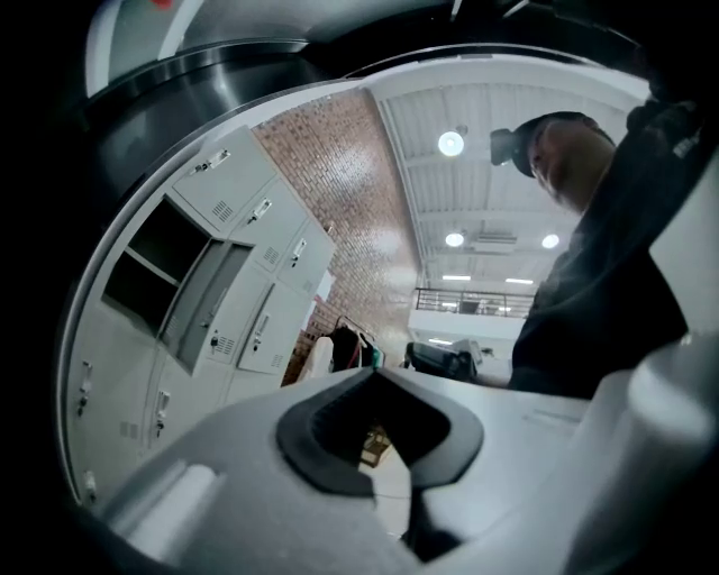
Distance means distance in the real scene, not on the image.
Q1. Please determine how far apart point (275, 344) and point (390, 243) are. No need to be exact.
A1. Approximately 299 cm.

Q2. How far back from the lens is point (453, 237)? No need to be exact.
A2. Roughly 449 cm from the viewpoint.

Q3. Tell me by how much point (487, 180) is farther from the camera than point (267, 190). No need to be exact.
A3. Close to 287 cm.

Q4. What's the camera-distance offset of point (317, 170) beyond point (275, 344)? No need to be exact.
A4. Roughly 68 cm.

Q5. How far off is point (317, 170) from point (267, 190)? No need to be exact.
A5. It comes to 102 cm.

Q6. Quick one: depth of point (467, 219)? No need to be exact.
A6. Its depth is about 473 cm.

Q7. How much distance separates the camera from point (390, 243)? No need to be exact.
A7. It's about 334 cm away.

